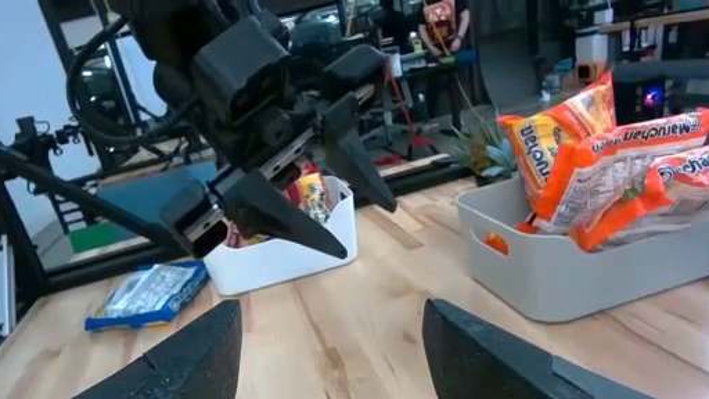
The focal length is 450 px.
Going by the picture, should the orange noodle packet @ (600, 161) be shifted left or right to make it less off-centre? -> Left.
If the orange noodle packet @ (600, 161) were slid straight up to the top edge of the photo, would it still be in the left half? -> No.
